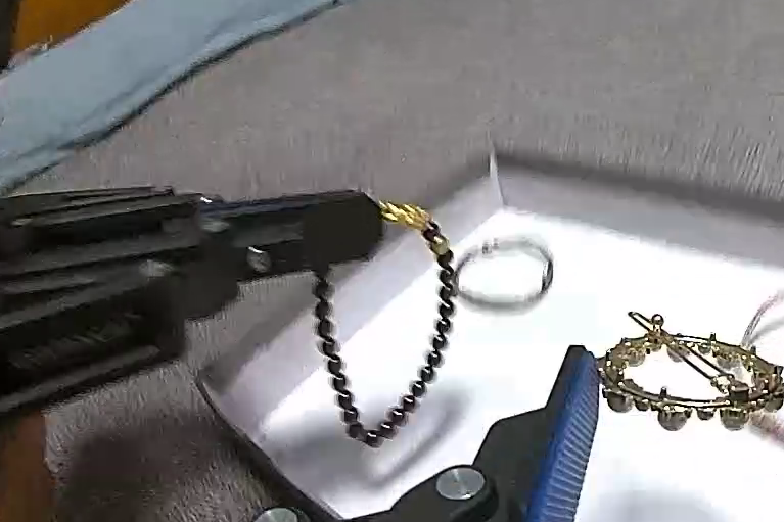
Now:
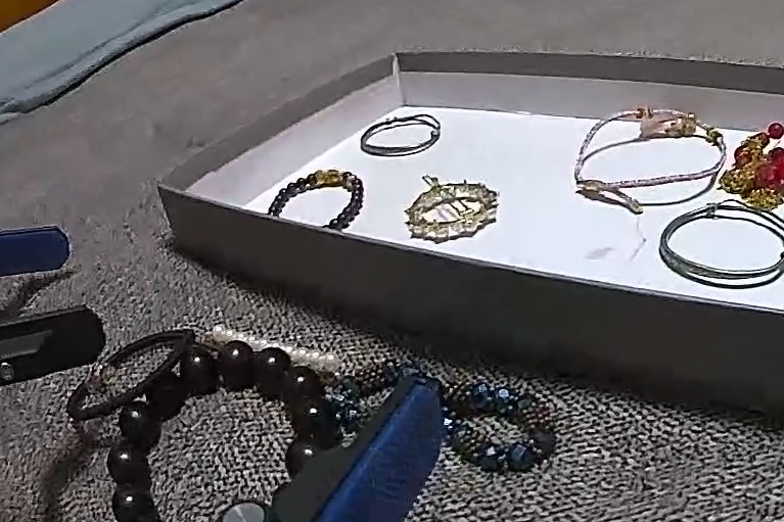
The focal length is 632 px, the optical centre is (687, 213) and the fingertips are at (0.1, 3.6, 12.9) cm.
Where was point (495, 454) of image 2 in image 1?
out of view
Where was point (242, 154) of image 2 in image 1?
[300, 315]
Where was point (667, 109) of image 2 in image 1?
out of view
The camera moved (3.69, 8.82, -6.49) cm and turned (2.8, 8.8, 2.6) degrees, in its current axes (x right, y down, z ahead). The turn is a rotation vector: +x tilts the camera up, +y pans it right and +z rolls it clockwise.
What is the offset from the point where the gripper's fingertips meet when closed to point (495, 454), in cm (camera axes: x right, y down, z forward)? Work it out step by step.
Same point in image 1: out of view, so can't triangulate
Estimated depth ≈ 14.3 cm
Right of the camera ≈ -4.7 cm
Down from the camera ≈ 6.0 cm
Offset = (right, down, depth) − fingertips = (-4.7, 6.0, 14.3) − (0.1, 3.6, 12.9) = (-4.8, 2.4, 1.4) cm
Would closing now pinch that exact spot? no
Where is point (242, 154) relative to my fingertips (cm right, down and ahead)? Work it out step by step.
Same point in image 1: (300, 315)
Lens distortion: too large to triangulate
Estimated depth ≈ 25.3 cm
Right of the camera ≈ -21.8 cm
Down from the camera ≈ -2.9 cm
Offset = (right, down, depth) − fingertips = (-21.8, -2.9, 25.3) − (0.1, 3.6, 12.9) = (-21.9, -6.5, 12.4) cm
Would closing now pinch that exact spot? no
